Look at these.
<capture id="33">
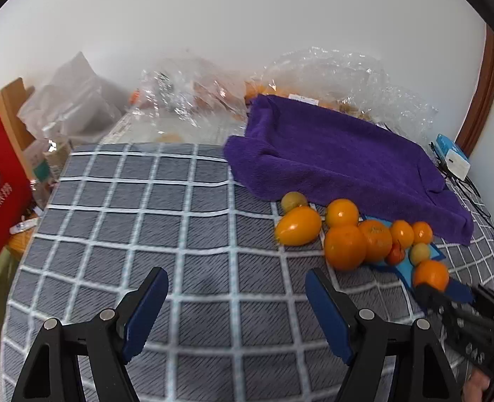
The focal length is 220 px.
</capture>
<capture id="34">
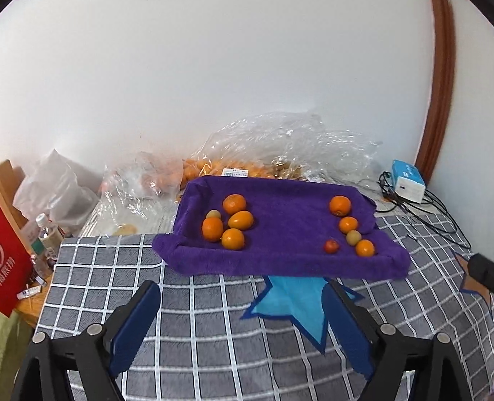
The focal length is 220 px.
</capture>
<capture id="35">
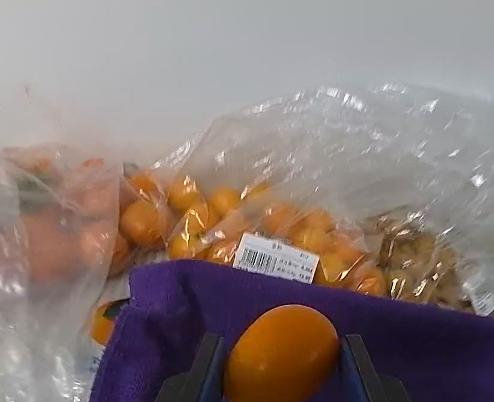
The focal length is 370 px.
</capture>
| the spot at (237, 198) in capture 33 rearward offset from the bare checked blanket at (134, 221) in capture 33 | 32 millimetres |
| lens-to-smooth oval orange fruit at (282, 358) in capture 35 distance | 102 millimetres |
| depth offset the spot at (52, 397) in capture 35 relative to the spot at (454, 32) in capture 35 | -88 millimetres |
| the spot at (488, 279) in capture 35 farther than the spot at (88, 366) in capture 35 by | 82 millimetres |
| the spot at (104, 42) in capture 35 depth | 277 millimetres |
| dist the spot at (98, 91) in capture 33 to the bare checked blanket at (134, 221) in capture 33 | 369 millimetres |
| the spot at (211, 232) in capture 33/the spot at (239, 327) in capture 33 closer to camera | the spot at (239, 327) in capture 33 |
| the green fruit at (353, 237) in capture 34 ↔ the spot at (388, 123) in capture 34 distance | 440 millimetres |
